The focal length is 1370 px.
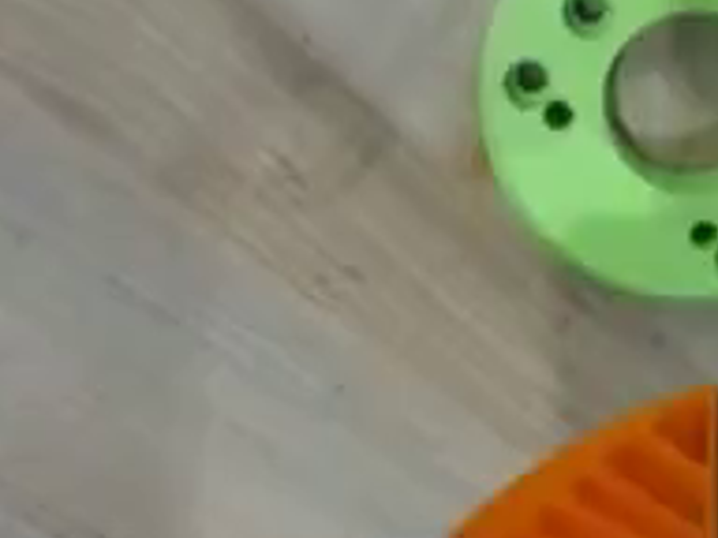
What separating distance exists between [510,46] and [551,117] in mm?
17

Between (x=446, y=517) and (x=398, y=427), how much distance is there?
0.087ft

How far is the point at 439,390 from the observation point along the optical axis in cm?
32.7

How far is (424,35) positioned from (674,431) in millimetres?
146

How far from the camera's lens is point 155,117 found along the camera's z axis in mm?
320

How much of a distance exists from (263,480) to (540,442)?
6.7cm

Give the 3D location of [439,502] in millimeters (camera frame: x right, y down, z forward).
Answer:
(19, 57, 336)

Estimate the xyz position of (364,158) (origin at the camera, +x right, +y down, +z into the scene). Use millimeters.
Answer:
(2, -24, 314)

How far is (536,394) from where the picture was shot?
0.32 m

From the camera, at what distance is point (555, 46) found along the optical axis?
10.98 inches

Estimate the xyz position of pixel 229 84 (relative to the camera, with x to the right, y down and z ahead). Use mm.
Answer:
(-26, -39, 314)

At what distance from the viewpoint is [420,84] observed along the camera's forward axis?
307 millimetres

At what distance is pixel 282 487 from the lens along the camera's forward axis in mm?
342

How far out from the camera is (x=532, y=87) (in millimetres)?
290

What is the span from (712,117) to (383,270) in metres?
0.08

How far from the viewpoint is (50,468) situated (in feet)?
1.15

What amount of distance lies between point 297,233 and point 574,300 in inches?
2.51

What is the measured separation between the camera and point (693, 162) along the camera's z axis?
29.6 centimetres
